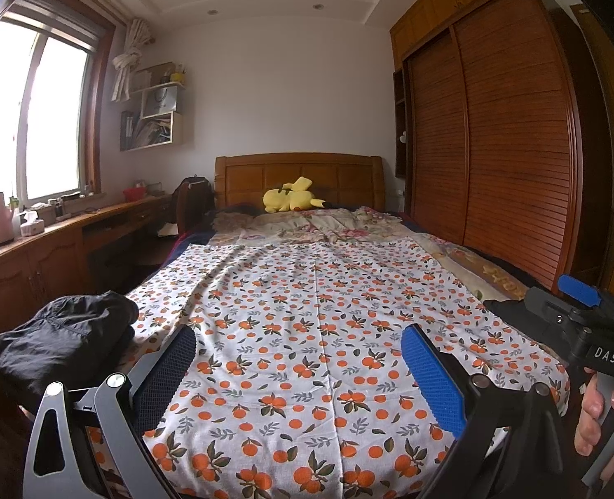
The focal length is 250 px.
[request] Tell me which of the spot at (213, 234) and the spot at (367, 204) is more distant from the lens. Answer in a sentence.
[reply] In terms of distance to the camera, between the spot at (213, 234) and the spot at (367, 204) the larger belongs to the spot at (367, 204).
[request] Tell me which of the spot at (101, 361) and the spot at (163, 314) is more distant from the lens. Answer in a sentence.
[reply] In terms of distance to the camera, between the spot at (101, 361) and the spot at (163, 314) the larger belongs to the spot at (163, 314).
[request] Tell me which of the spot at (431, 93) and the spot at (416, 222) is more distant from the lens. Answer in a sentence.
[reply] In terms of distance to the camera, between the spot at (431, 93) and the spot at (416, 222) the larger belongs to the spot at (416, 222).
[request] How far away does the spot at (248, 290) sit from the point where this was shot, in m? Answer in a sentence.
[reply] Along the camera's viewing axis, the spot at (248, 290) is 0.81 metres out.
